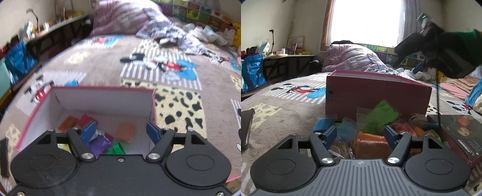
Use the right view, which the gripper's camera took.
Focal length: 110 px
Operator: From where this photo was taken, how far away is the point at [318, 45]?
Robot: About 1668 mm from the camera.
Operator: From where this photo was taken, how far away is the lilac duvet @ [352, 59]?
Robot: About 1207 mm from the camera.
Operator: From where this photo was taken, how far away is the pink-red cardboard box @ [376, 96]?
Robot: About 245 mm from the camera.
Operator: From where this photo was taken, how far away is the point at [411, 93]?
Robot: About 255 mm from the camera.
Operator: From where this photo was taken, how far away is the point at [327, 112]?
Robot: About 249 mm from the camera.
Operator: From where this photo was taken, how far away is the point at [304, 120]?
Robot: About 255 mm from the camera.
